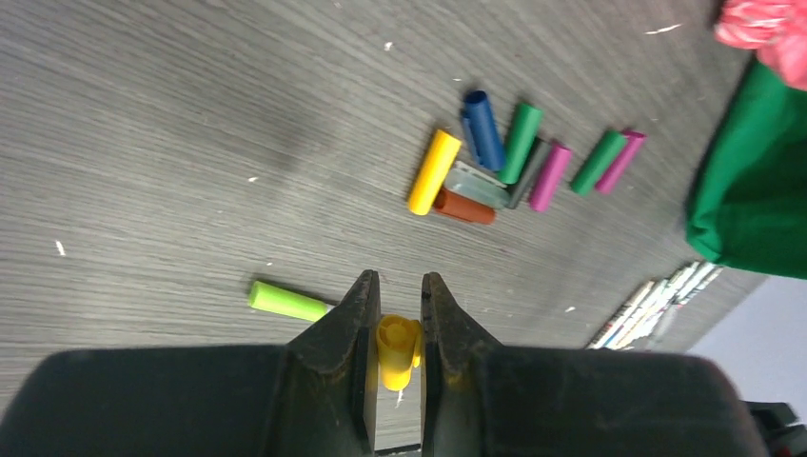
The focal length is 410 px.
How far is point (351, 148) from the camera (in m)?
0.17
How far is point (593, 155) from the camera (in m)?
0.25
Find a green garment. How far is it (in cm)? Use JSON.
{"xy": [746, 211], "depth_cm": 34.8}
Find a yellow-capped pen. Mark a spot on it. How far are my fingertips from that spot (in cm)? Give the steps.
Where the fingertips would meet: at (396, 280), depth ≈ 14.9 cm
Yellow-capped pen: at (443, 148), depth ≈ 18.2 cm
Forward = object depth − fingertip depth = 18.2 − 14.9 = 3.3 cm
Right of the fingertips ≈ 2.0 cm
Down from the fingertips ≈ -5.5 cm
Total distance = √(forward² + right² + down²) = √(3.3² + 2.0² + (-5.5)²) = 6.7 cm
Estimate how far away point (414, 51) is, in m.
0.16
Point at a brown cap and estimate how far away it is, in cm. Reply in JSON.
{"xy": [455, 207], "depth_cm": 20.8}
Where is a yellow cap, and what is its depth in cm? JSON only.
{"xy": [399, 330], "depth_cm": 12.9}
